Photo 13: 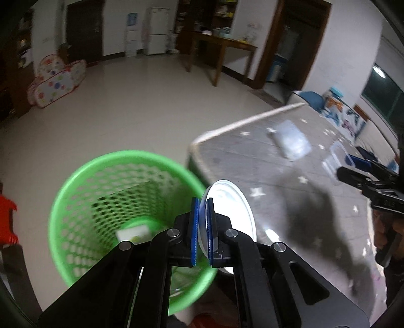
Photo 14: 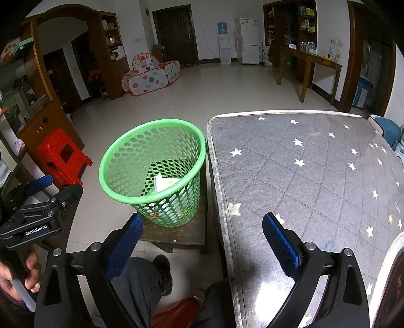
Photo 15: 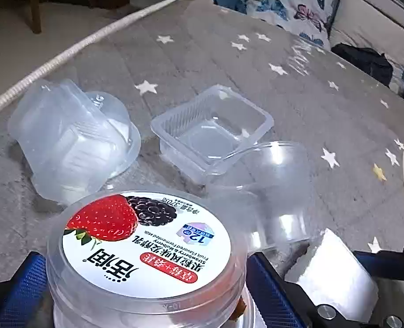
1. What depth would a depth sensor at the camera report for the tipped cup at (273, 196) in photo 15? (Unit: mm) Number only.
149
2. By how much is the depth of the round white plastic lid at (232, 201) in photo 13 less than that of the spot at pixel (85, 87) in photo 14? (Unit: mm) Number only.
2763
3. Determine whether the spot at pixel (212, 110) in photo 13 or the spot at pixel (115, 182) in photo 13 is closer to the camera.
spot at pixel (115, 182) in photo 13
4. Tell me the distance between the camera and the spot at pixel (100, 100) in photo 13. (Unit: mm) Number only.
1525
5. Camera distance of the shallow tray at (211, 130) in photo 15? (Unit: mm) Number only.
225
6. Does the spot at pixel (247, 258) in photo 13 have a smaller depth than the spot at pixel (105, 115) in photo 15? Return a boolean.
true
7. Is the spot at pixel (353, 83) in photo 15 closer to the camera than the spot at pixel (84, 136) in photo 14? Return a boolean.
true
